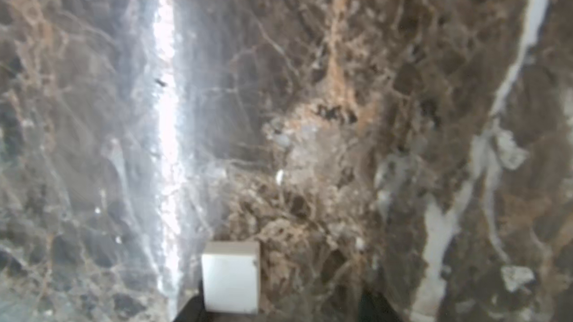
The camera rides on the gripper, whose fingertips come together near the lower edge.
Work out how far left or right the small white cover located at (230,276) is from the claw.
left: 18 millimeters
